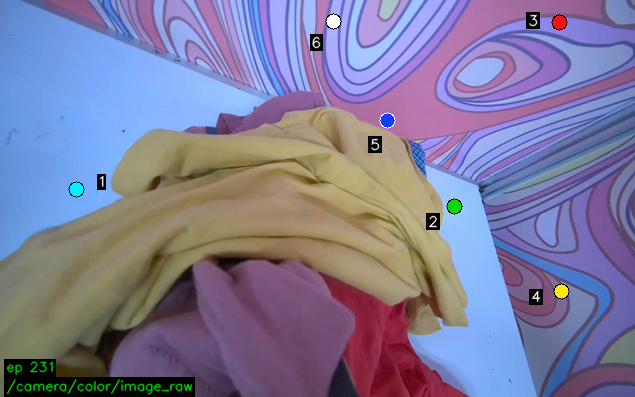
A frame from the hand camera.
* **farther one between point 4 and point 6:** point 4
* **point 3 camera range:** 311 millimeters
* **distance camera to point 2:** 487 millimeters
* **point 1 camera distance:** 265 millimeters
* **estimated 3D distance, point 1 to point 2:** 642 millimeters
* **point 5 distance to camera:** 476 millimeters
